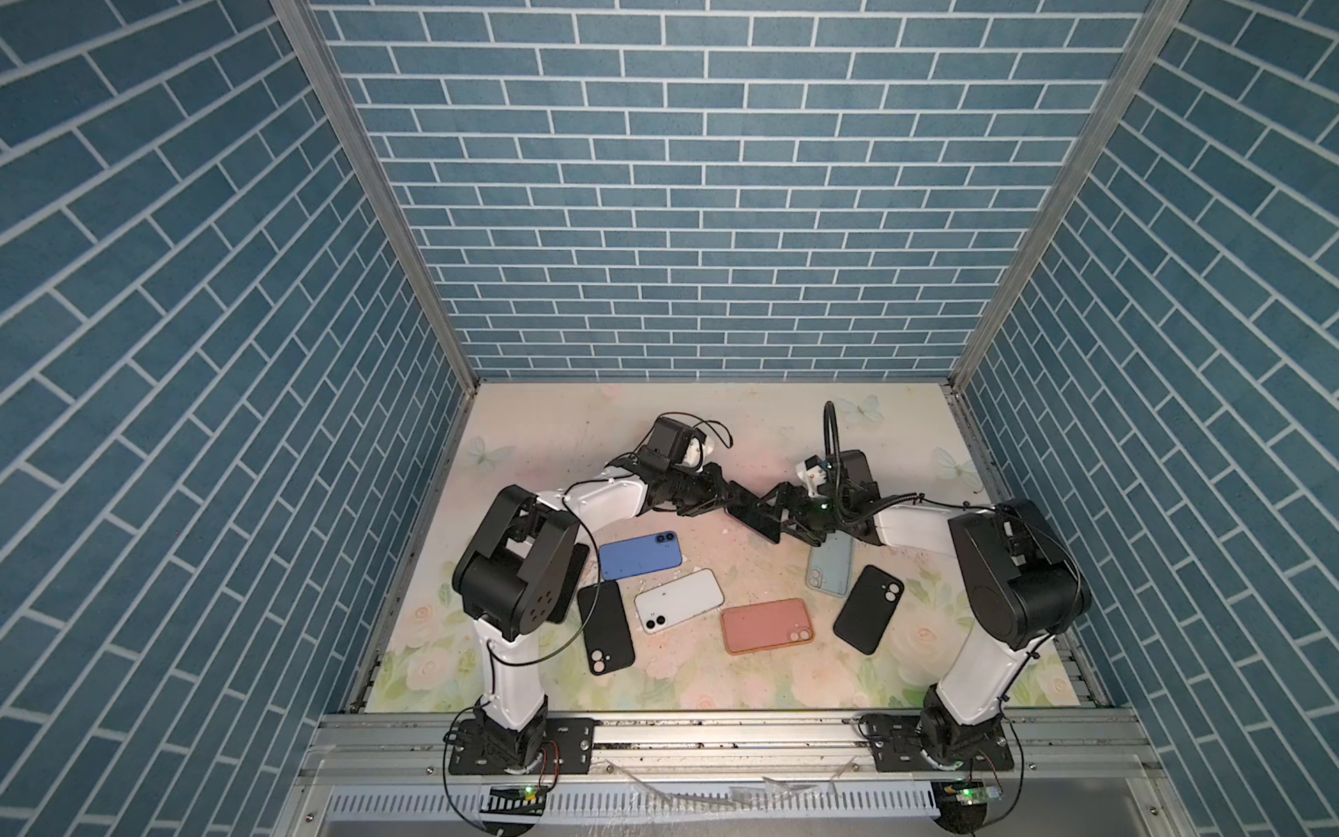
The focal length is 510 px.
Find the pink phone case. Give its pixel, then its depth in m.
(760, 626), 0.871 m
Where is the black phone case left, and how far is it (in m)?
(607, 630), 0.859 m
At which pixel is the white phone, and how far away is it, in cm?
(690, 594), 90.2 cm
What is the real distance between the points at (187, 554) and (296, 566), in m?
0.164
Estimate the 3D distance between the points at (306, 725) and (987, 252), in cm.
140.8
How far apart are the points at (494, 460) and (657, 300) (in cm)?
48.6
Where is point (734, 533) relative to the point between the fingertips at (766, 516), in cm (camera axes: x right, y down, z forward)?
-6.0, 3.5, 2.0
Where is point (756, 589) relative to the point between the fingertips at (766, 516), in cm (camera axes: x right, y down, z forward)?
-2.6, 11.9, -5.3
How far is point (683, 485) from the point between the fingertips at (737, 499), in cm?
14.5
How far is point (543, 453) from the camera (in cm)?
110.3
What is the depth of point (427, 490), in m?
1.096
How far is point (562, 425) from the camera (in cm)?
116.0
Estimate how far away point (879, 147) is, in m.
0.862
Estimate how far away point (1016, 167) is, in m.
0.892
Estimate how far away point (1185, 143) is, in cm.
69.6
